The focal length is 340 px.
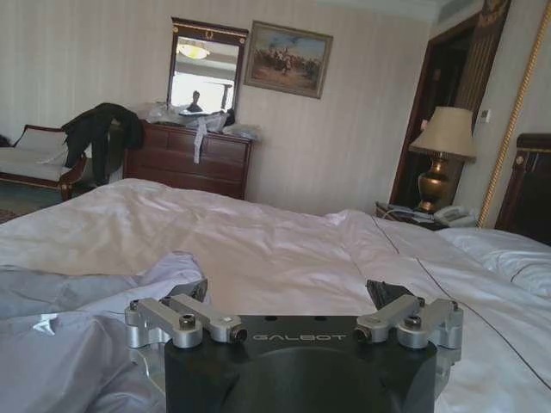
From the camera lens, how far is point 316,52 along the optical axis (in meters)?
3.396

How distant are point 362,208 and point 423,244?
99.63 inches

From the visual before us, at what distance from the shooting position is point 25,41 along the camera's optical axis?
3.355 m

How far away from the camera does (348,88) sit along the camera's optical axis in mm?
3487

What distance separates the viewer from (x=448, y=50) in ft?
10.656

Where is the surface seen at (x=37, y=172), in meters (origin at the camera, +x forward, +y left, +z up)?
(2.886, 2.022, 0.311)

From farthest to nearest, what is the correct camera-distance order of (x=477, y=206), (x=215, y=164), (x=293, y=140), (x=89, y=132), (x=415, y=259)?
(x=293, y=140) → (x=215, y=164) → (x=89, y=132) → (x=477, y=206) → (x=415, y=259)

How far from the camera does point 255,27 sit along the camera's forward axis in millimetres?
3333

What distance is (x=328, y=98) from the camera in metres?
3.509

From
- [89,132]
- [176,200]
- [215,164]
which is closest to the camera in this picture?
[176,200]

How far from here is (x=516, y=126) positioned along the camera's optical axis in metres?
1.982

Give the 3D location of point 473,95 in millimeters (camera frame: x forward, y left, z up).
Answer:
(2434, -1473, 821)

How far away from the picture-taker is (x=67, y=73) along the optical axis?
11.225ft

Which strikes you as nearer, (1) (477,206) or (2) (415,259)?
(2) (415,259)

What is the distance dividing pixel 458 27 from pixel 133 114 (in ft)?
9.561

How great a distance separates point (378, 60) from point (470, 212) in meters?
2.033

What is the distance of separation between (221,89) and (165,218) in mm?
2538

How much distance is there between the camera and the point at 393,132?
11.760 ft

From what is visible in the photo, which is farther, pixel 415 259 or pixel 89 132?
pixel 89 132

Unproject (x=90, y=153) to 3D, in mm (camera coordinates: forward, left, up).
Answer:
(2824, 1523, 464)

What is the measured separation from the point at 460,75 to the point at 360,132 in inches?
41.68

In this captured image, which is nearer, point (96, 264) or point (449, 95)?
point (96, 264)

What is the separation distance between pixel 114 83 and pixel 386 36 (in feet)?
9.223
